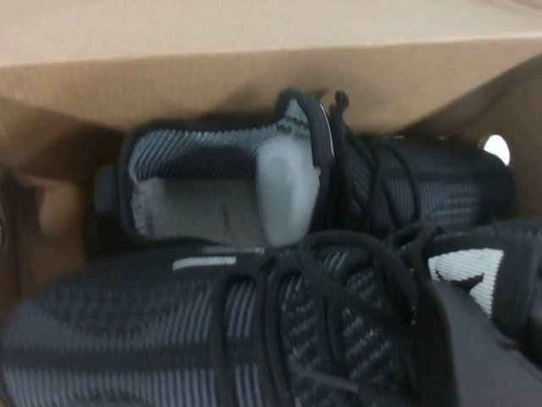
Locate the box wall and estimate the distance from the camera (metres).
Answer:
[254,76], 0.232 metres

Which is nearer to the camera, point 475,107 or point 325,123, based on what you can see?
point 325,123

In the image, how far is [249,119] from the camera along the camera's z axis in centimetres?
26.4

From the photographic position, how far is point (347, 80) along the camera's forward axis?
254 millimetres

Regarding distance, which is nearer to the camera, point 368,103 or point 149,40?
point 149,40

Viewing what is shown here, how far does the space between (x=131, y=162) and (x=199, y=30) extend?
66mm

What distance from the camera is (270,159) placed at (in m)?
0.269

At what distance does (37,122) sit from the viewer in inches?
9.01

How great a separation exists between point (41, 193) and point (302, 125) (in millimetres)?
160

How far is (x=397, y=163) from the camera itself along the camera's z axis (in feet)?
0.904

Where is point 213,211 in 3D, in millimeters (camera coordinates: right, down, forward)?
(-31, 1, 294)

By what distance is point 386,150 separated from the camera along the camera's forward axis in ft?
0.916

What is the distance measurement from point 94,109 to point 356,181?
0.415 feet

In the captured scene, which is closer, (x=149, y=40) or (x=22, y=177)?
(x=149, y=40)

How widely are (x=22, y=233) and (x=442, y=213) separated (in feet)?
0.774

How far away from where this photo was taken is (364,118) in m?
0.304

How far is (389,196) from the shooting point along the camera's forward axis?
0.265 metres

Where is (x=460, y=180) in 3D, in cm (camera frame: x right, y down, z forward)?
(10.9, -1.7, 29.3)
